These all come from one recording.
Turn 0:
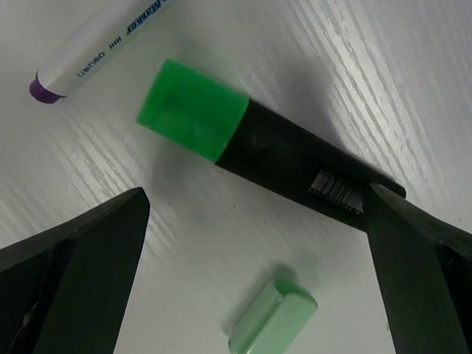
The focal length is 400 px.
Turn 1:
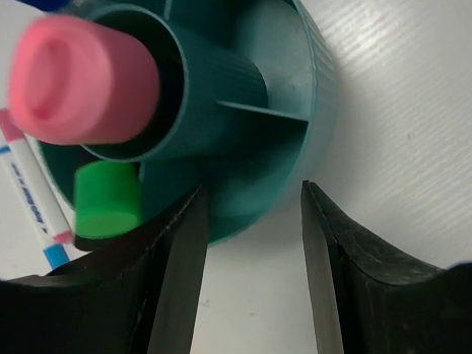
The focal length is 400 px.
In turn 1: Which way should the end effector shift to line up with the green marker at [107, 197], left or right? Left.
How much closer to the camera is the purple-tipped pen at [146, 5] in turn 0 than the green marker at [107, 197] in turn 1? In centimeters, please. 3.8 centimeters.
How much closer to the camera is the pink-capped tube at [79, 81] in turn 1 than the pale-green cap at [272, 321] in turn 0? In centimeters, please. 4.0 centimeters.
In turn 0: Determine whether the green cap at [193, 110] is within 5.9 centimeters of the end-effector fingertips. Yes.
